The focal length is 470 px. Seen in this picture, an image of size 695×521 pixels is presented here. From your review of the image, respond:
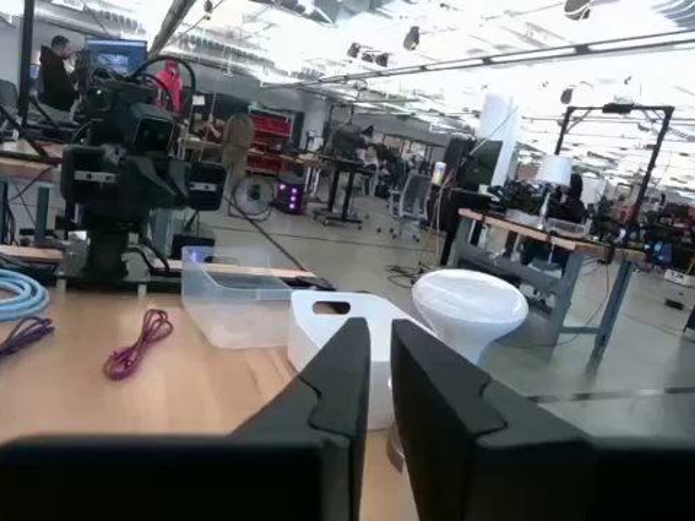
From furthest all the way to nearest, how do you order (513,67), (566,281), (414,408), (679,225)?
(513,67) → (679,225) → (566,281) → (414,408)

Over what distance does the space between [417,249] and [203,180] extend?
5.158m

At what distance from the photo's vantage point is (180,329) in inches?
23.78

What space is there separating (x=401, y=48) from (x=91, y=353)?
5.983 m

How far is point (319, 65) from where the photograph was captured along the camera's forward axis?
5825mm

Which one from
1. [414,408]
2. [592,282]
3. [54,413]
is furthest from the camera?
[592,282]

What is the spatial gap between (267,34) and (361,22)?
1.148 meters

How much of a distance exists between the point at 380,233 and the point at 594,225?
2.949 meters

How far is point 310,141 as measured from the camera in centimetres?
597.9

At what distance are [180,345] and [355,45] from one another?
5.903 m

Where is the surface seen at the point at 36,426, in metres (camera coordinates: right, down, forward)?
(-0.251, 0.134, 0.372)

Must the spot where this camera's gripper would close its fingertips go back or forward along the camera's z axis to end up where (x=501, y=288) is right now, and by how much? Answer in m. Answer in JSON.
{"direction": "forward", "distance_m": 0.286}

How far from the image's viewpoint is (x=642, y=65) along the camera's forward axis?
5025mm

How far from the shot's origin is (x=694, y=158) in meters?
5.112

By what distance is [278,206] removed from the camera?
5938 mm

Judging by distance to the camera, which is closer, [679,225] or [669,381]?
[669,381]

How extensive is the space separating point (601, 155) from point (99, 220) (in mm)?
4417

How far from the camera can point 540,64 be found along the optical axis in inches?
214.25

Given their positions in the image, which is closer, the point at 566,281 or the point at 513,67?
the point at 566,281

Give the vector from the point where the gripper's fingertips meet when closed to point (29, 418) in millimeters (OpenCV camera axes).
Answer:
(-271, 113, 270)

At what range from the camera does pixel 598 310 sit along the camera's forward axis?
3711 mm

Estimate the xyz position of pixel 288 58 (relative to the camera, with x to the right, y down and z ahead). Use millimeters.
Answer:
(-719, -2461, 5695)

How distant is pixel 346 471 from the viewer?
0.054 metres

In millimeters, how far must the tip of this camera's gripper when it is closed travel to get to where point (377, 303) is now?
532

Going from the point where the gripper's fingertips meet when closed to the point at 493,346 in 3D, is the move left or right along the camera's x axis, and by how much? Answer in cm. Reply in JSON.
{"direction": "right", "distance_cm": 101.5}

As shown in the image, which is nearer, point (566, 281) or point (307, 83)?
point (566, 281)

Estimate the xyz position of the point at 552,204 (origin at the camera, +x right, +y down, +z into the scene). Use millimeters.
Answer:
(1568, -428, 3628)
